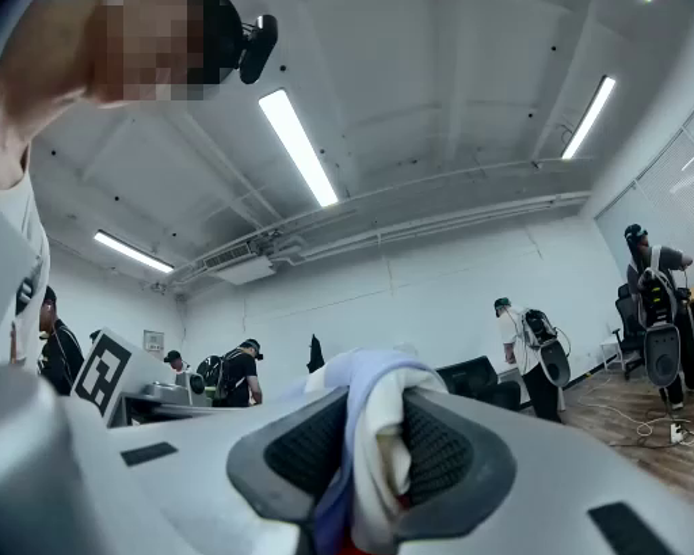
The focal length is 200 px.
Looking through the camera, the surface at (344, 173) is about 2.59 m away.
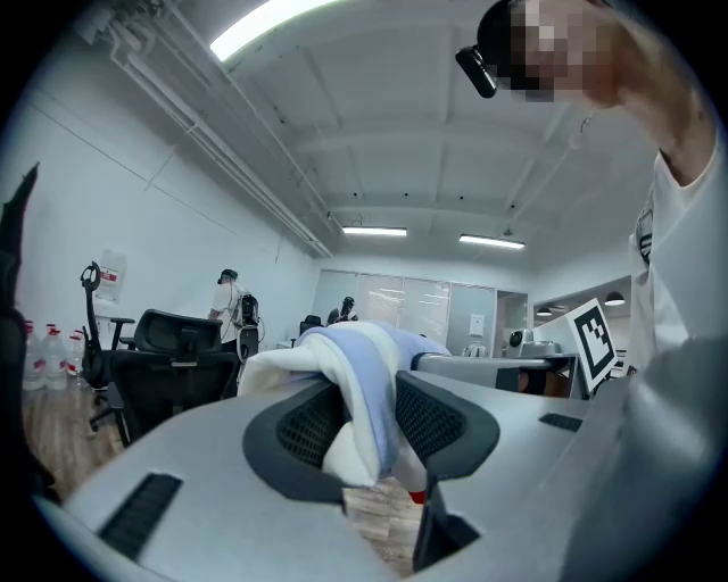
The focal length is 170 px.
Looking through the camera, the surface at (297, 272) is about 3.75 m away.
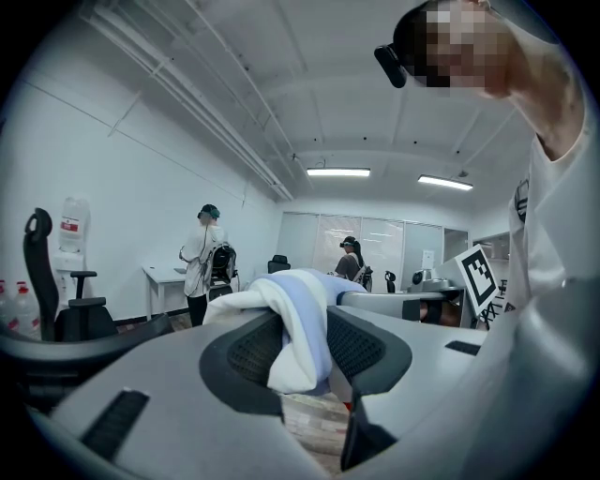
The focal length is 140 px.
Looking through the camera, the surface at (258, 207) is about 3.20 m away.
